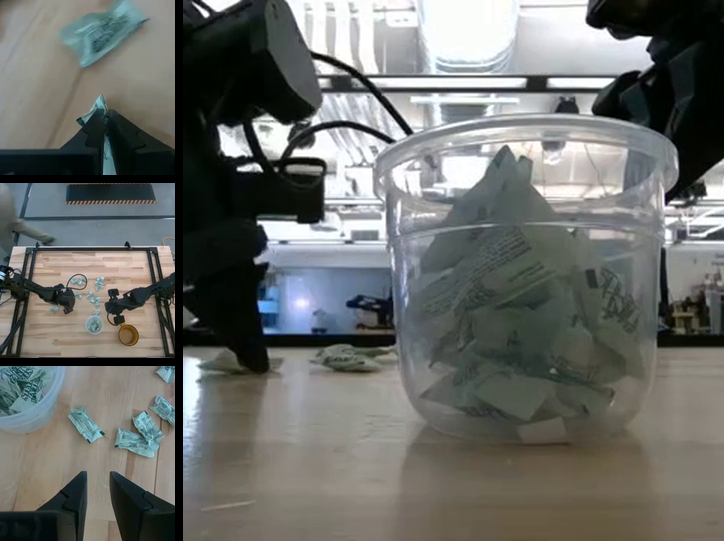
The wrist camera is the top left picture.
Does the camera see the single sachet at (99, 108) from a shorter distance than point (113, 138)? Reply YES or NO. NO
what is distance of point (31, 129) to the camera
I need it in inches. 4.7 inches
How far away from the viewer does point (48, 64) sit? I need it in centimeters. 12.1 centimeters
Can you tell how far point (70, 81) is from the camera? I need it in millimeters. 117 millimeters
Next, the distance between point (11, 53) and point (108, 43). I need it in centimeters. 7.7 centimeters
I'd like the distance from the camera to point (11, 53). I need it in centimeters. 12.6 centimeters
